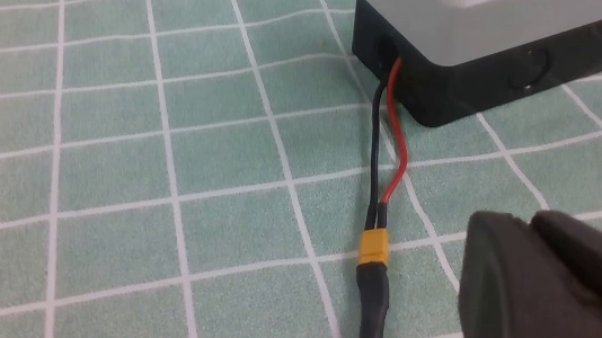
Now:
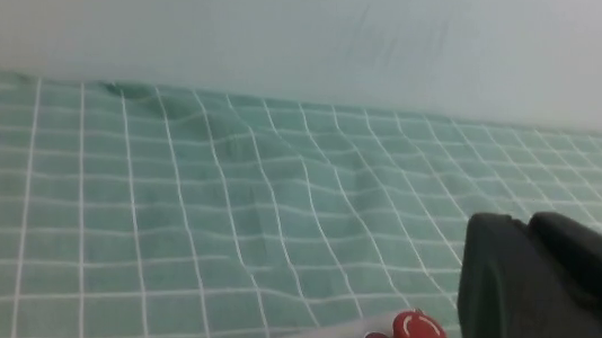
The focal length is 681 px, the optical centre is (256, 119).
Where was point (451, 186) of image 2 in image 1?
out of view
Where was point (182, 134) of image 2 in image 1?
out of view
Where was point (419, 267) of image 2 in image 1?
out of view
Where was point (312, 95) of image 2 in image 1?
out of view
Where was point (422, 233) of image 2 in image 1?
out of view
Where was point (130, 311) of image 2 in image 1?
out of view
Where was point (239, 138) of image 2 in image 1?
out of view
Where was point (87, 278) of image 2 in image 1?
out of view
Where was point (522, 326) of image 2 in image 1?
on the gripper
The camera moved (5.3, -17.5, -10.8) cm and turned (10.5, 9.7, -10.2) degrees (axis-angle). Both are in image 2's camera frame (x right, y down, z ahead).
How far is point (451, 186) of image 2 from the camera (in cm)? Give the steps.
Same point in image 1: out of view, so can't triangulate
Depth ≈ 79.8 cm
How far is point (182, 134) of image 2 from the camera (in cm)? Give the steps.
Same point in image 1: out of view, so can't triangulate
Depth ≈ 75.5 cm
